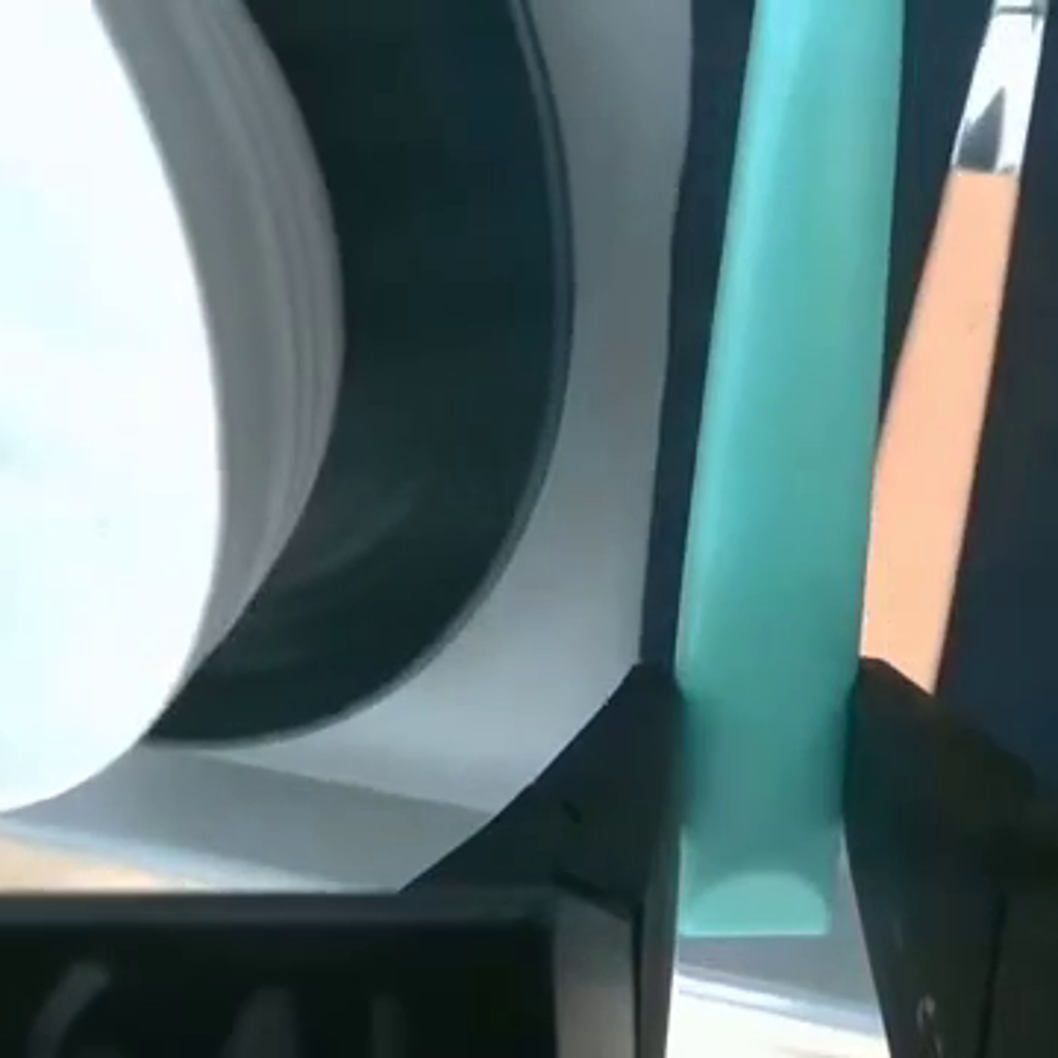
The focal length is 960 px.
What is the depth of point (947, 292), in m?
0.142
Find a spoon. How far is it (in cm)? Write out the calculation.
Location: (765, 474)
Edge pixels: (696, 459), (872, 475)
Size in the image = √((872 − 696)² + (475 − 459)²) = 177 px
Physical size ≈ 1.8 cm
Distance from the camera = focal length × physical size / size in the image = 960 × 1.8 / 177 = 9.8 cm
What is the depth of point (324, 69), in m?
0.151
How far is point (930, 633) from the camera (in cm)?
16.3
